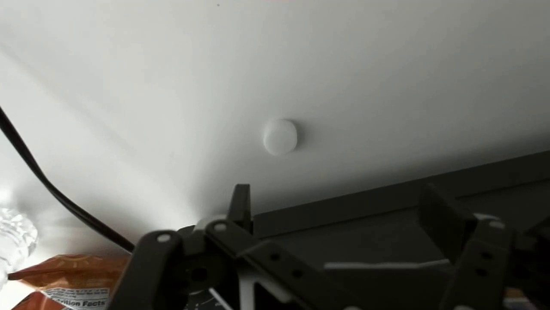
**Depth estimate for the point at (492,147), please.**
About 24.9 centimeters.

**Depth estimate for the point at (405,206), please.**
About 22.3 centimeters.

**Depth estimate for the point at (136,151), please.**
About 25.8 centimeters.

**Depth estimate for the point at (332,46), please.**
About 21.2 centimeters.

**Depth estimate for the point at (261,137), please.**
About 24.9 centimeters.

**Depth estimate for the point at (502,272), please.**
About 8.5 centimeters.

